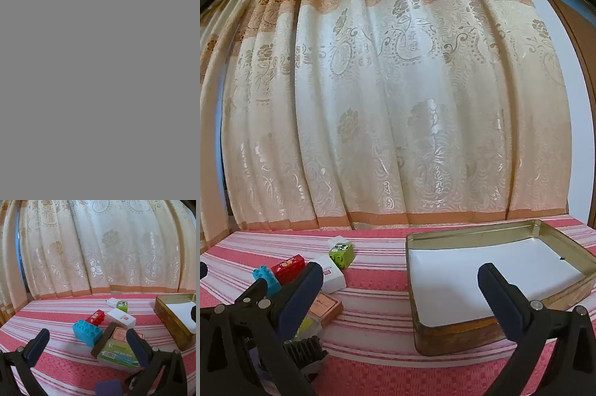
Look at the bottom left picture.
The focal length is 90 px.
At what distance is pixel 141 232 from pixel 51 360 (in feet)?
1.79

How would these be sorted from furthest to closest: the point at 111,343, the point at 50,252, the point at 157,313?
the point at 50,252 > the point at 157,313 > the point at 111,343

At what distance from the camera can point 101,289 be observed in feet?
1.40

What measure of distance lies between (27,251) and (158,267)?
0.69m

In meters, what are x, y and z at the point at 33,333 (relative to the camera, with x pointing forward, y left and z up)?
(0.218, 0.196, -0.111)

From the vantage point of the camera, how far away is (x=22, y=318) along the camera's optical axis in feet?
0.98

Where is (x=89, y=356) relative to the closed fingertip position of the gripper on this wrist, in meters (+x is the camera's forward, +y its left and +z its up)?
(0.031, -0.001, -0.077)

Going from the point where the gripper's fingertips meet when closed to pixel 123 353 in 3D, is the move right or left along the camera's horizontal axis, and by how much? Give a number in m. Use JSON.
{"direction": "right", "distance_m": 0.061}

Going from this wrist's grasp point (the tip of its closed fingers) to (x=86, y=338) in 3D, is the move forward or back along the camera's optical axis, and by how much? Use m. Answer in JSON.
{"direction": "forward", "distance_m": 0.049}

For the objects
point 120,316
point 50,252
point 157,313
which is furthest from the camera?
point 50,252

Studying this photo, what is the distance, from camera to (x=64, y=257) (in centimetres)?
36.8

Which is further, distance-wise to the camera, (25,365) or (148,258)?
(148,258)

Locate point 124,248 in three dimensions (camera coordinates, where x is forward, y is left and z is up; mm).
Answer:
(336, -115, 207)

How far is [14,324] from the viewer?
0.26m

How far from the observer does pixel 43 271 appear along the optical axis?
40.1 cm

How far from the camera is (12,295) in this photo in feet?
1.07

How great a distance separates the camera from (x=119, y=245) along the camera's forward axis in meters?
0.34

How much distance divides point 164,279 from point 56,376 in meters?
0.55

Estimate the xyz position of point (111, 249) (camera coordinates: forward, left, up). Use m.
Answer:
(0.368, -0.063, 0.213)

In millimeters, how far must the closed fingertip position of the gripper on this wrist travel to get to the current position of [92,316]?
107

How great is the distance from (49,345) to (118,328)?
0.18m

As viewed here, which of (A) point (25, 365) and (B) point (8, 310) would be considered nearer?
(A) point (25, 365)

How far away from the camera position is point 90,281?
0.42 metres

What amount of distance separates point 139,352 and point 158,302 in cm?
24.1

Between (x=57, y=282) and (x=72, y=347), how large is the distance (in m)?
0.35

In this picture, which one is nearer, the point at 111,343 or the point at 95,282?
the point at 111,343

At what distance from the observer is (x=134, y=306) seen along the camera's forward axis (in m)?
0.33
